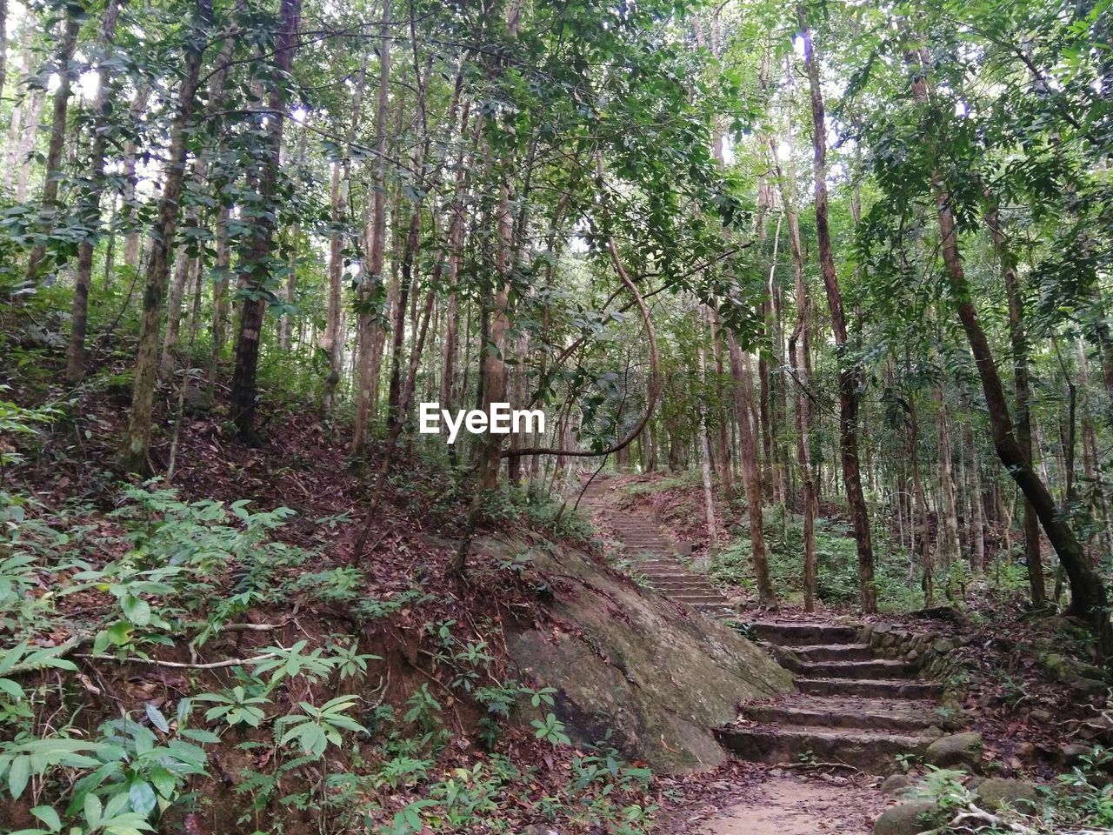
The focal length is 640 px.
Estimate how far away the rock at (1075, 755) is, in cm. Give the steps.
Opposite edges: (1060, 751), (1092, 751)
True span ~ 28.8 cm
Apparent span = 1092 - 1060 = 32 px
Depth = focal length * true span / apparent span = 640 * 28.8 / 32 = 576.0 cm
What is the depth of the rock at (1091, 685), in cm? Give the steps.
Opposite edges: (1070, 682), (1107, 691)
True span ~ 38.6 cm
Apparent span = sqrt((1107 - 1070)**2 + (691 - 682)**2) = 38 px
Depth = focal length * true span / apparent span = 640 * 38.6 / 38 = 650.1 cm
